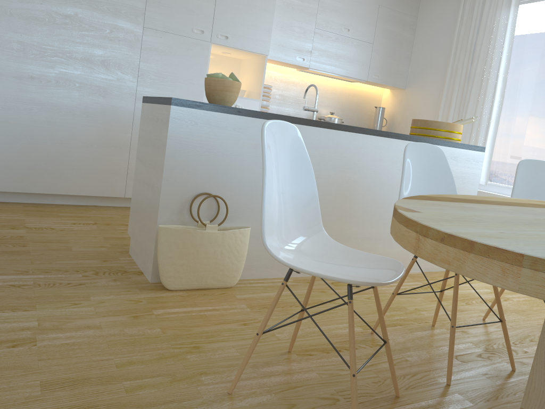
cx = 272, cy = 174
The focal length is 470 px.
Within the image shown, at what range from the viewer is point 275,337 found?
78.3 inches

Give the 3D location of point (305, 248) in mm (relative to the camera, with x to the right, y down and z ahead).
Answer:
(116, 262, 1664)

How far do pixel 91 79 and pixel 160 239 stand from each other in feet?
6.78

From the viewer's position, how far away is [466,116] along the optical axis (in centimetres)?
475

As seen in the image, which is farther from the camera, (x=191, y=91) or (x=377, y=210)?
(x=191, y=91)

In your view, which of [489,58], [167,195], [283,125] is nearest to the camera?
[283,125]

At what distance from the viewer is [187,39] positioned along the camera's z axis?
4.12m

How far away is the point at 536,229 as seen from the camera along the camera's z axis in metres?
1.06

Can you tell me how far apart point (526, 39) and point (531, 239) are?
429 cm

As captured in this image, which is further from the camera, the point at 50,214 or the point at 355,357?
the point at 50,214

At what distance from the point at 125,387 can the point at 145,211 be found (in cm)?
124

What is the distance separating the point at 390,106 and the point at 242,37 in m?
2.35

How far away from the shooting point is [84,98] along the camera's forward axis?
12.5 feet

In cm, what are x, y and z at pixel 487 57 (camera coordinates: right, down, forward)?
(211, -115, 463)

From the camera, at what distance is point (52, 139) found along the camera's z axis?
3734mm

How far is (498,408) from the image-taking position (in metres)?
1.68

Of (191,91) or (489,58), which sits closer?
(191,91)

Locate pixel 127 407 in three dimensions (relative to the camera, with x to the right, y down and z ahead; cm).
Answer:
(-43, 68, 139)

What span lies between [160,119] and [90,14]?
1.81 metres

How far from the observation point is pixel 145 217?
8.52 feet

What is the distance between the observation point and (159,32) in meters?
4.00

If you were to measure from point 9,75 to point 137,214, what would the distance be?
1719 millimetres

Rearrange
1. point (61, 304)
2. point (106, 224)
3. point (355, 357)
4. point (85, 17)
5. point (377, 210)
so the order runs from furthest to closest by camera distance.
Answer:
point (85, 17), point (106, 224), point (377, 210), point (61, 304), point (355, 357)
